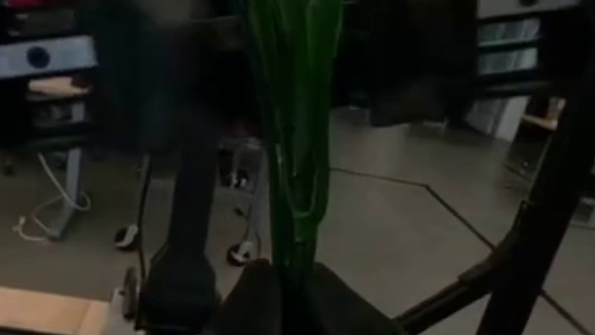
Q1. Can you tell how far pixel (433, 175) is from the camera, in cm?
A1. It's 533.4 centimeters away.

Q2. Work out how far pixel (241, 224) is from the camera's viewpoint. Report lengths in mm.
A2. Approximately 3217 millimeters.

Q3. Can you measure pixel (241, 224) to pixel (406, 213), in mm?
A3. About 1533 millimeters, straight-line.

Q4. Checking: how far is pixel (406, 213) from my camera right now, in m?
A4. 4.192 meters, roughly.

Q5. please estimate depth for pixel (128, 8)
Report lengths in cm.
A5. 13.3 centimeters.

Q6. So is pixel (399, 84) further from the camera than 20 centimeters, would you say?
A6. no

